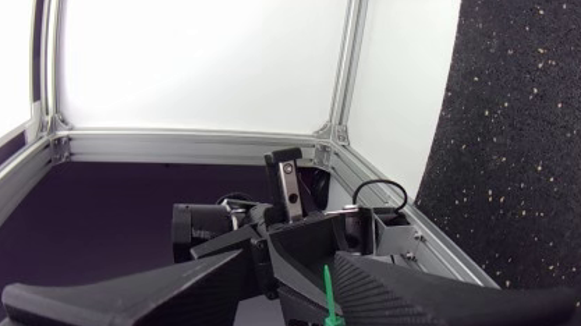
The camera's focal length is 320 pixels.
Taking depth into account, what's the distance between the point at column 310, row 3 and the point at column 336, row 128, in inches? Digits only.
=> 12.9
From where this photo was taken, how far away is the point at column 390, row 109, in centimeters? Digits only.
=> 61.7
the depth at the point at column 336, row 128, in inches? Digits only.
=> 31.8
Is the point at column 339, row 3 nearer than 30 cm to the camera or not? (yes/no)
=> No
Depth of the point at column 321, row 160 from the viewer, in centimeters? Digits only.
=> 81.6
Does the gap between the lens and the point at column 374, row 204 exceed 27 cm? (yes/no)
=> Yes
